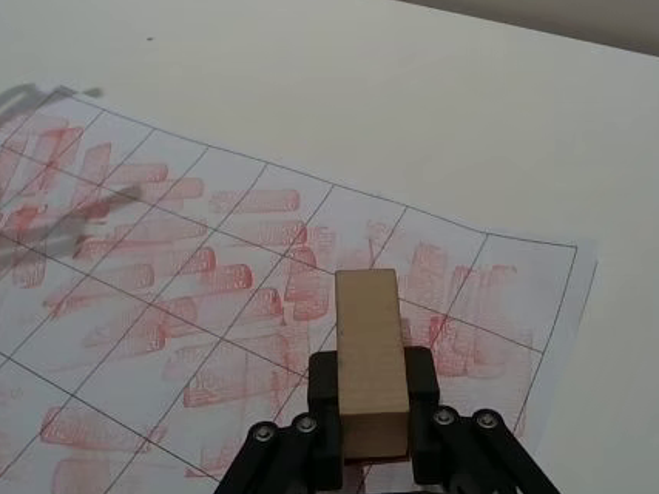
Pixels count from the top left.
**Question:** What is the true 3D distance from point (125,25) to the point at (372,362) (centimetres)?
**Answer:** 25 centimetres

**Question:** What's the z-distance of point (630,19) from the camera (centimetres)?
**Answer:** 26 centimetres

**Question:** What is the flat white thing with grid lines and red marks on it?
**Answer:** A sheet of paper

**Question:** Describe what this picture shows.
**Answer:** A black gripper holds a wooden block above a gridded sheet of paper covered in red stamped marks on a white surface.

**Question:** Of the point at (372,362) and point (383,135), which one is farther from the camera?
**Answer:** Point (383,135)

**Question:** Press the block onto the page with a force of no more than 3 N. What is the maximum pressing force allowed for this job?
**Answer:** The maximum pressing force is 3 N.

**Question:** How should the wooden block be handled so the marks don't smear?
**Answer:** Lift it straight up, without sliding

